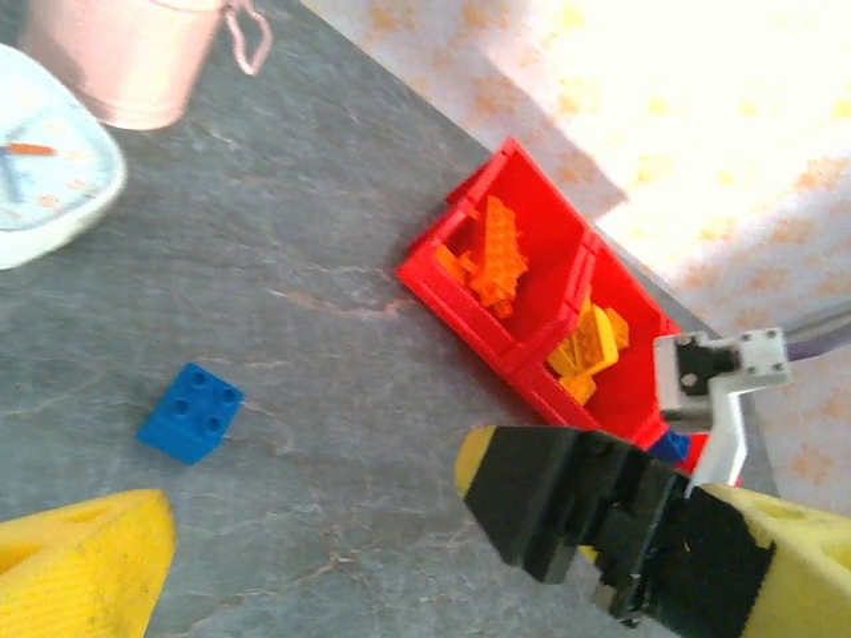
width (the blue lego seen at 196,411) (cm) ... 3.1
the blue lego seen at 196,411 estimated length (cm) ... 4.6
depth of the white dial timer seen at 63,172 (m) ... 0.258
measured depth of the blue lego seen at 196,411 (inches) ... 9.6
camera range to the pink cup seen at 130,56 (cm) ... 28.2
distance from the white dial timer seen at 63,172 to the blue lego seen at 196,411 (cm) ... 13.9
